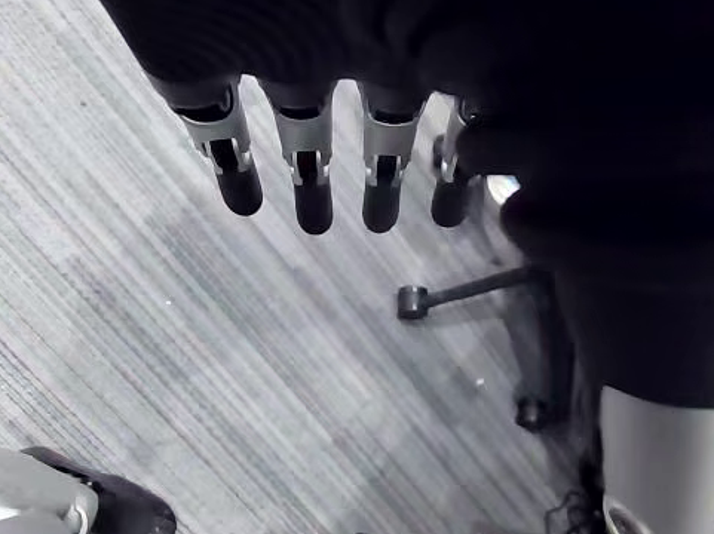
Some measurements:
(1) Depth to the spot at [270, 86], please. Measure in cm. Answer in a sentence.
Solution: The range from the camera to the spot at [270, 86] is 11.2cm.
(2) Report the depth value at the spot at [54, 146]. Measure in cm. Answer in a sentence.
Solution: Looking through the camera, the spot at [54, 146] is about 59.4cm away.
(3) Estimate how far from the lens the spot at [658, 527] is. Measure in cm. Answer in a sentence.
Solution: The spot at [658, 527] sits 5.9cm from the camera.
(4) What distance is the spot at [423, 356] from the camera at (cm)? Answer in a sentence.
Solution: The spot at [423, 356] is at a depth of 75.2cm.
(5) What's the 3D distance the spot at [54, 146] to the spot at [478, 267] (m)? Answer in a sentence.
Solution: From the spot at [54, 146] to the spot at [478, 267] it is 0.675m.
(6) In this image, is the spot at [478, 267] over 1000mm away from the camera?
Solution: no
